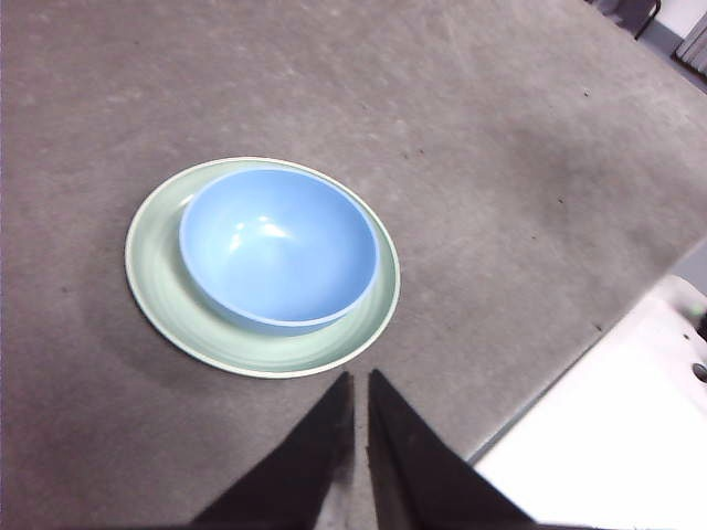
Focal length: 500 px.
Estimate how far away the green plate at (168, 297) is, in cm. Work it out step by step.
True size ~ 20.3 cm
Edges: (126, 242), (397, 293)
Apparent size = sqrt((397 - 126)**2 + (293 - 242)**2) = 276 px
Depth = focal length * true size / apparent size = 500 * 20.3 / 276 = 36.8 cm
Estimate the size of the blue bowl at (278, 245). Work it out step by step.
True size ~ 14.1 cm
Edges: (181, 251), (378, 251)
Apparent size = 378 - 181 = 197 px
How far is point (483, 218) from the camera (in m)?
0.509
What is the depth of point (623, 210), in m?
0.588
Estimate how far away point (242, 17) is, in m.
0.596
